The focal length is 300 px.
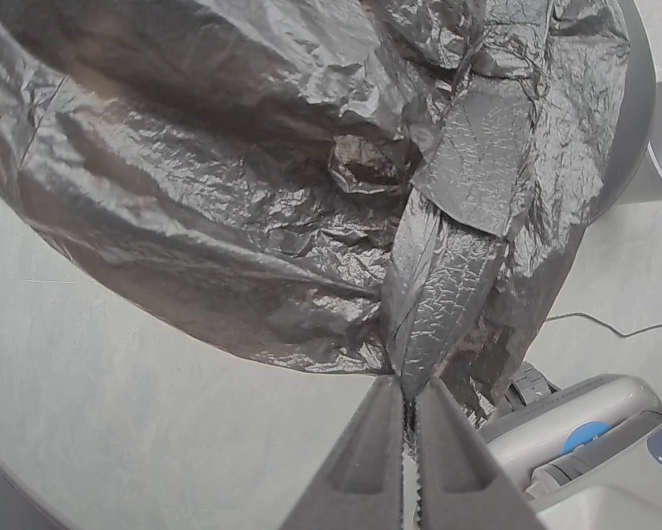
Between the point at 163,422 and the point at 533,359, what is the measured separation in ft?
2.547

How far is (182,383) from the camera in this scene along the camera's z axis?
60.3 cm

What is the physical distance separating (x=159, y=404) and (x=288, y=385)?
11.62 inches

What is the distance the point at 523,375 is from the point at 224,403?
0.551 metres

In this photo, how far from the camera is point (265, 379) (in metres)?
0.583

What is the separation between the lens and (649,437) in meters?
0.163

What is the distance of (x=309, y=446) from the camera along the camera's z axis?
594 millimetres

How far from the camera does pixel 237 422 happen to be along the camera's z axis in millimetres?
600

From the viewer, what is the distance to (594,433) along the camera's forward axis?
0.283m

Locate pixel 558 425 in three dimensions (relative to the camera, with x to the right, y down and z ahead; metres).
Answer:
(0.279, 0.226, 0.309)

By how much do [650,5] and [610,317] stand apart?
1.023 meters

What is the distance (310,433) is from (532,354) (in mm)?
466

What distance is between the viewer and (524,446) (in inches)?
12.34

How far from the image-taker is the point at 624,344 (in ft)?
1.575

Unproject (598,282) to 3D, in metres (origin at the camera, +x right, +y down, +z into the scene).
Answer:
(0.566, 0.062, 0.500)

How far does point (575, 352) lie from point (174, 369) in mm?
817

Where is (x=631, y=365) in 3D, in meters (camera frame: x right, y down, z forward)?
(0.659, 0.270, 0.478)

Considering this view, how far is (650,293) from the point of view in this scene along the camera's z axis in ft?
1.548
